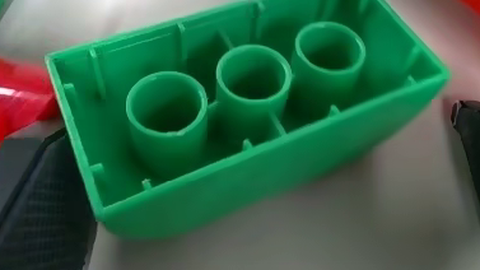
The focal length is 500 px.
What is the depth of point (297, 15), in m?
0.09
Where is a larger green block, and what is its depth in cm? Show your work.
Pixel: (199, 116)
Endpoints: (230, 5), (281, 192)
Size in the image = sqrt((281 - 230)^2 + (192 - 5)^2) = 194 px
Physical size: about 3.3 cm
Depth = focal length * physical size / size in the image = 500 * 3.3 / 194 = 8.5 cm
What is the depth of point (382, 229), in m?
0.09
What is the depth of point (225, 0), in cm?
11.5
